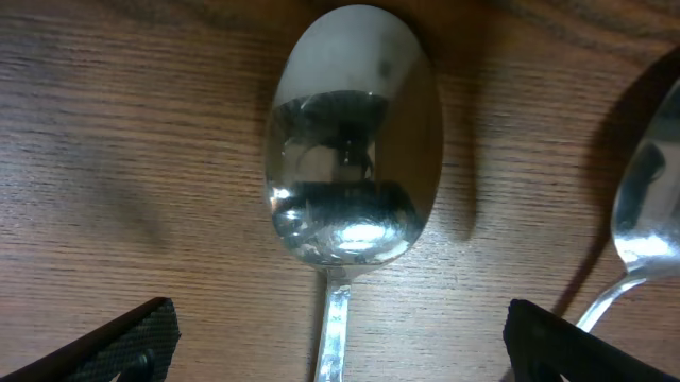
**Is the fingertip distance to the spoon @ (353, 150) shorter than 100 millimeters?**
Yes

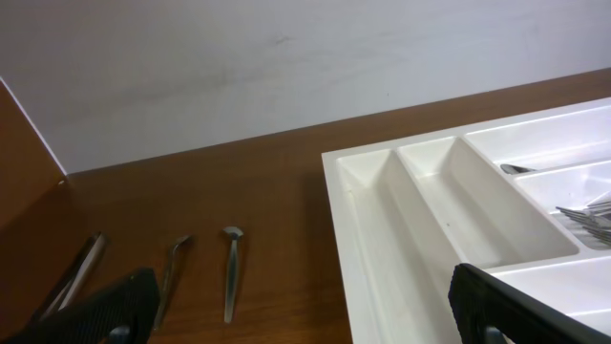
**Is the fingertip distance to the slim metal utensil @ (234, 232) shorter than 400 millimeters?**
Yes

